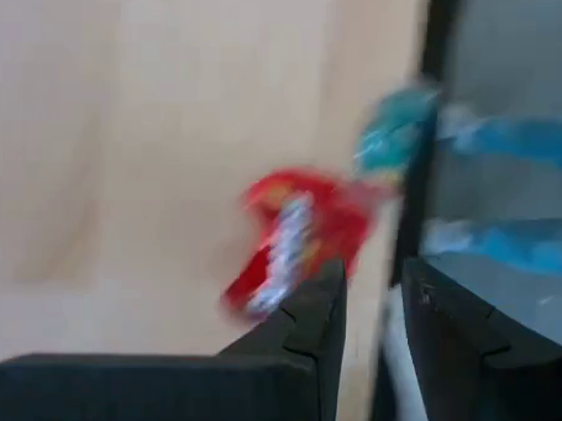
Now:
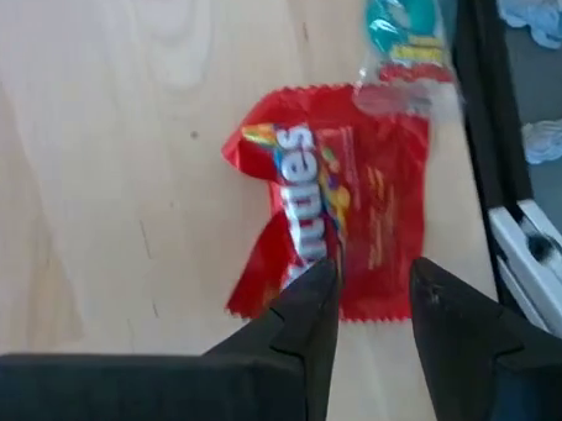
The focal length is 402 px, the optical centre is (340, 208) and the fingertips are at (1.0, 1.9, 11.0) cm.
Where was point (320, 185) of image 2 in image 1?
[299, 243]
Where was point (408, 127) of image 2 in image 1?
[361, 220]
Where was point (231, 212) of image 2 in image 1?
[232, 241]
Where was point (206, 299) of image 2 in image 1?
[200, 289]
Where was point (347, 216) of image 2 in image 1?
[307, 267]
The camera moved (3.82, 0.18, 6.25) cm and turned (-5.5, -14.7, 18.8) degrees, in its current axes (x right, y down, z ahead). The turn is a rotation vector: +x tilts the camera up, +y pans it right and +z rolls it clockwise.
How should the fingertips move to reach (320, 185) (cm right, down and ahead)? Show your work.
In image 1: (299, 243)
Lens distortion: small
With the camera's turn undone = (299, 243) rotated by (5.5, 14.7, -18.8) degrees = (408, 199)
Shift in x = 408 - 320 = 88 px
Pixels from centre = 408 - 340 = 68 px
Depth = (focal length * move right - pixels from centre * move ahead) / shift = (402 * 3.82 - 68 * 6.25) / 88 = (1535.64 - 425) / 88 = 1110.64 / 88 = 12.6 cm
Right of the camera = (x - centre x) * depth / focal length = (320 - 340) * 12.6 / 402 = -0.6 cm
Down from the camera = (y - centre y) * depth / focal length = (185 - 208) * 12.6 / 402 = -0.7 cm
Offset = (right, down, depth) - fingertips = (-0.6, -0.7, 12.6) - (1.0, 1.9, 11.0) = (-1.6, -2.6, 1.6) cm
Between the fingers? no
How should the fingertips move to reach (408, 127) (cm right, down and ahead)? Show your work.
In image 1: (361, 220)
Lens distortion: small
With the camera's turn undone = (361, 220) rotated by (5.5, 14.7, -18.8) degrees = (463, 156)
Shift in x = 463 - 408 = 55 px
Pixels from centre = 463 - 340 = 123 px
Depth = (focal length * move right - pixels from centre * move ahead) / shift = (402 * 3.82 - 123 * 6.25) / 55 = (1535.64 - 768.75) / 55 = 766.89 / 55 = 13.9 cm
Right of the camera = (x - centre x) * depth / focal length = (408 - 340) * 13.9 / 402 = 2.4 cm
Down from the camera = (y - centre y) * depth / focal length = (127 - 208) * 13.9 / 402 = -2.8 cm
Offset = (right, down, depth) - fingertips = (2.4, -2.8, 13.9) - (1.0, 1.9, 11.0) = (1.4, -4.7, 2.9) cm
Between the fingers? no
